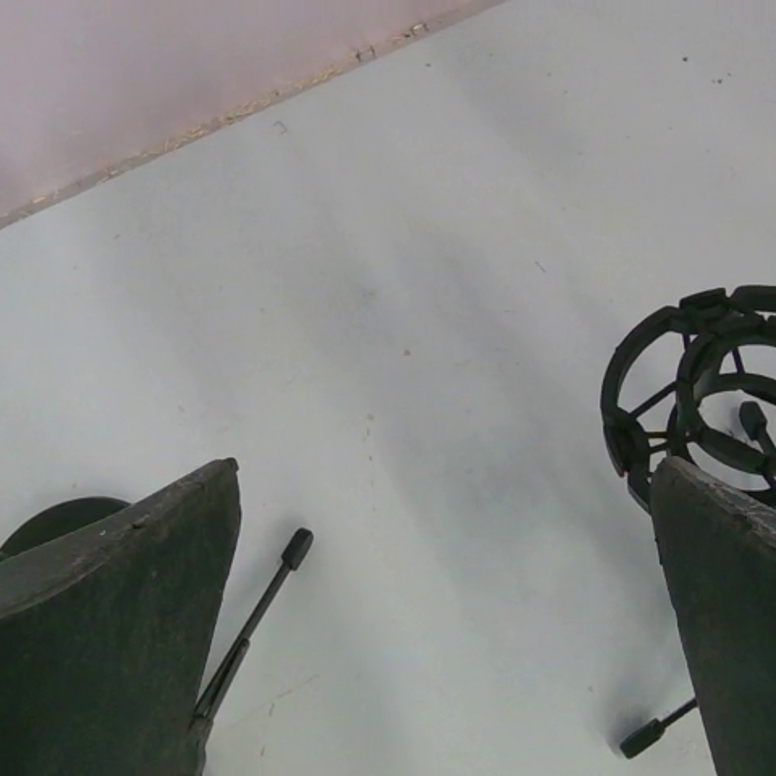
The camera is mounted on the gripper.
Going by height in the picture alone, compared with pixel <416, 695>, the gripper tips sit higher.
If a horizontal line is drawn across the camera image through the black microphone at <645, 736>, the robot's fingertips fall above it.
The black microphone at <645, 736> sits 10.0 in from the gripper's fingertips.
